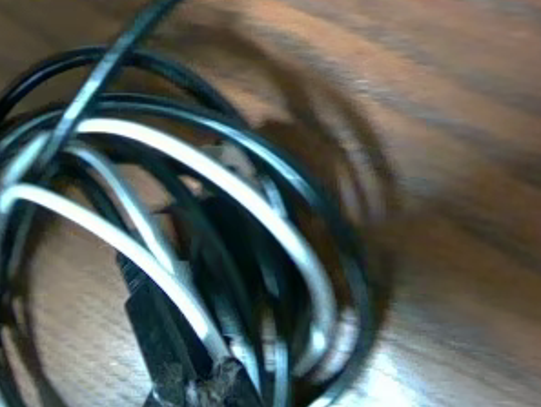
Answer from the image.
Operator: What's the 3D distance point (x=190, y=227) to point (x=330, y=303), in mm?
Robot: Approximately 33 mm.
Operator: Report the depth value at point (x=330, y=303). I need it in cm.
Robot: It's 12.3 cm away.
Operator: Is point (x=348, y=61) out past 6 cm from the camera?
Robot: Yes.
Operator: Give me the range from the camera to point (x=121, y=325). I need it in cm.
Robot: It's 14.9 cm away.
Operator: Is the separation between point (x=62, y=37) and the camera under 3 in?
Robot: No.
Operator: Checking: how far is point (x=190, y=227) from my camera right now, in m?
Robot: It's 0.126 m away.
